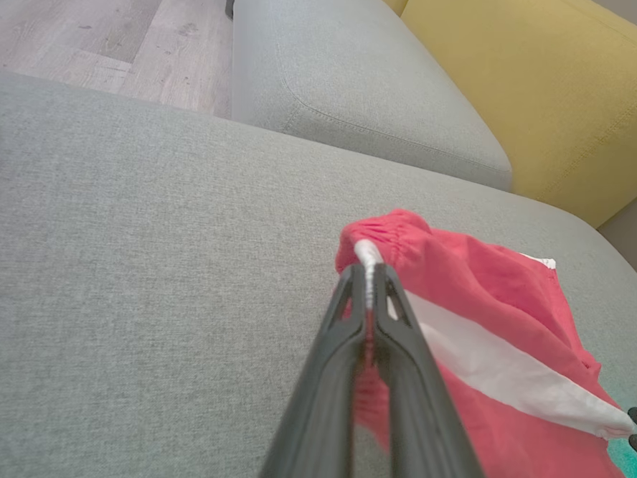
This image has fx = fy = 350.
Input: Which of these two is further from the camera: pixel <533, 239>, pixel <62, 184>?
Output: Probably pixel <533, 239>.
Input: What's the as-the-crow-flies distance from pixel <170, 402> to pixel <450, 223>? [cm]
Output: It's about 30.8 centimeters.
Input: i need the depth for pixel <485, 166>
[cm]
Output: It's about 69.8 centimeters away.
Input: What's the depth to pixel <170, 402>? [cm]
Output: The camera is 18.0 centimeters from pixel <170, 402>.
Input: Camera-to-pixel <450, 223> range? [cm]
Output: It's 37.3 centimeters away.
